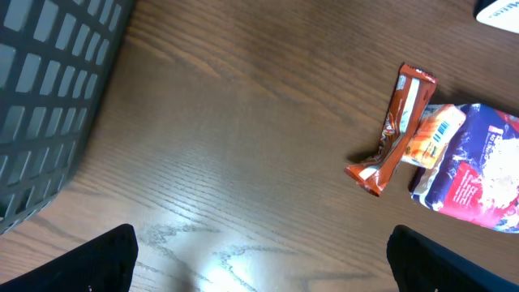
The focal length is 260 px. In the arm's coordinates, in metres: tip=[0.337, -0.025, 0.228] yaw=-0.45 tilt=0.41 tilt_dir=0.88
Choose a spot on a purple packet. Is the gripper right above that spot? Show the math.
Purple packet: at (467, 189)
Where the gripper would land: (241, 161)
Error right in the image ≈ 0.257 m
Error up in the image ≈ -0.025 m
Image right, in the arm's axes = (cos(yaw), sin(yaw)) = (cos(-0.45), sin(-0.45)) = (0.900, -0.435)
Image up, in the arm's axes = (-sin(yaw), cos(yaw)) = (0.435, 0.900)
Move = error right · image right + error up · image up = 0.257 · (0.900, -0.435) + (-0.025) · (0.435, 0.900) = (0.220, -0.134) m
Target = tip + move = (0.337, -0.025) + (0.220, -0.134) = (0.557, -0.159) m
Length of the move = √(0.220² + (-0.134)²) = 0.258 m
Lined up (within 0.02 m)? 0.258 ≥ 0.02, so no
